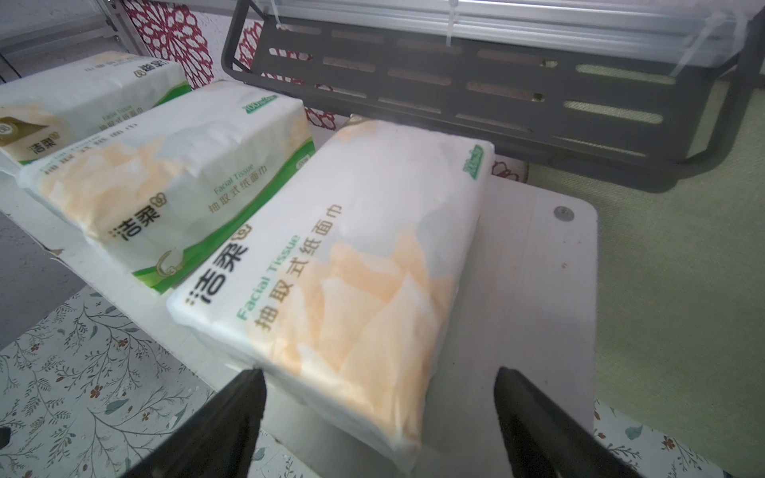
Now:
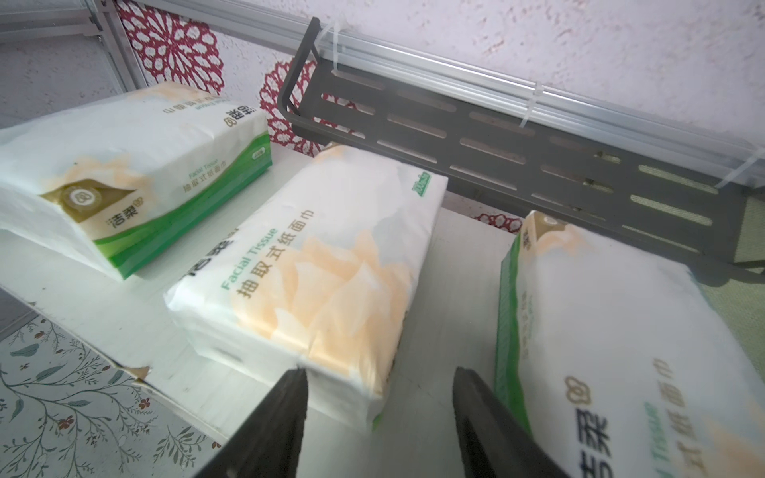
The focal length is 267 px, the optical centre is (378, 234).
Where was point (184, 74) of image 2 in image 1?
[183, 58]
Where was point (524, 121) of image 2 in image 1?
[448, 38]
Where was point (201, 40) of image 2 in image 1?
[186, 22]
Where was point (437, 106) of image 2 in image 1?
[368, 40]
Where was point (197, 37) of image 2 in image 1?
[183, 20]
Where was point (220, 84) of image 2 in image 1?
[210, 61]
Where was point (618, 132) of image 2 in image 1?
[551, 31]
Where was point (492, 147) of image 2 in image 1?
[420, 72]
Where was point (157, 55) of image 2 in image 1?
[161, 45]
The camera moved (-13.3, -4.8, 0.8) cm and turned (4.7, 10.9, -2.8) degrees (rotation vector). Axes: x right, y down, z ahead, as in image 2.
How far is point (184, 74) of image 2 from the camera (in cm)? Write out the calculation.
Match in image 1: (183, 58)
Lens distortion: small, but non-square pixels can throw off triangulation
Depth ≈ 48.4 cm
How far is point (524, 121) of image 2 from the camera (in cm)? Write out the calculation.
Match in image 1: (448, 38)
Lens distortion: small, but non-square pixels can throw off triangulation
Depth ≈ 29.5 cm
